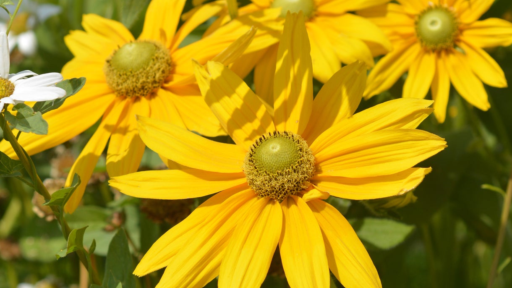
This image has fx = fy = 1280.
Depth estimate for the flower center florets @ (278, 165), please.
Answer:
40.0 cm, roughly.
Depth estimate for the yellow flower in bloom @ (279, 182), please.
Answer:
40.0 cm, roughly.
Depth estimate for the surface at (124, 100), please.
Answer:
46.3 cm, roughly.
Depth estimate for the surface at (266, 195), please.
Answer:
40.3 cm, roughly.
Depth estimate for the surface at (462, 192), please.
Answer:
53.4 cm, roughly.
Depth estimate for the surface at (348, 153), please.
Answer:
40.4 cm, roughly.
